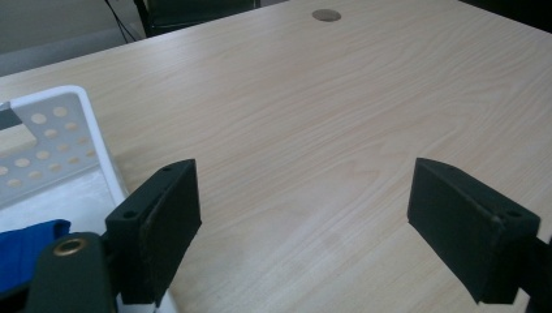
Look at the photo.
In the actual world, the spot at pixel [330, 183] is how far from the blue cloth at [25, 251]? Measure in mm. About 207 mm apart.
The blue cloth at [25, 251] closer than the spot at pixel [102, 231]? Yes.
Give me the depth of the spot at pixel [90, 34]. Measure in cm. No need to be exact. Depth: 124 cm.
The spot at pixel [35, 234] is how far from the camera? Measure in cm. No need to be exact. That's 15 cm.
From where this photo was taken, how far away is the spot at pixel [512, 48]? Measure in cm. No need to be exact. Estimated at 41 cm.
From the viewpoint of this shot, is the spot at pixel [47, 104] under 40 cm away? Yes.
